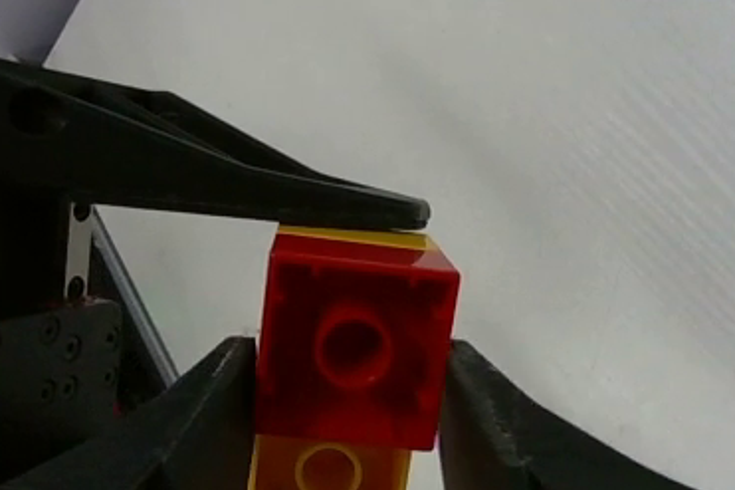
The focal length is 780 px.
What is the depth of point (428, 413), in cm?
13.4
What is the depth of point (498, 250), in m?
0.363
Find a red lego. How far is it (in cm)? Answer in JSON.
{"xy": [361, 302], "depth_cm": 13.1}
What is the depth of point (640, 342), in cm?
31.9
